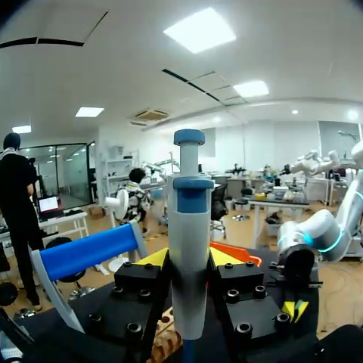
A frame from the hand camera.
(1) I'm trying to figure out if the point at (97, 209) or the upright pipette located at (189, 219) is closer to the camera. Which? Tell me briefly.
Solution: I'd say the upright pipette located at (189, 219).
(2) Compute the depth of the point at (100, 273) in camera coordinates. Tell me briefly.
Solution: Maybe 1.52 m.
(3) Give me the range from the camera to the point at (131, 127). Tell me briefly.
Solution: 5.03 m from the camera.
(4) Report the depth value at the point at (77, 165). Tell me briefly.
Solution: 4.90 m, roughly.
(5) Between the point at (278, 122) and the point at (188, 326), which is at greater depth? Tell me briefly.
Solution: The more distant is the point at (278, 122).
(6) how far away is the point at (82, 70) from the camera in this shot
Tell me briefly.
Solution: The depth is 1.53 m.
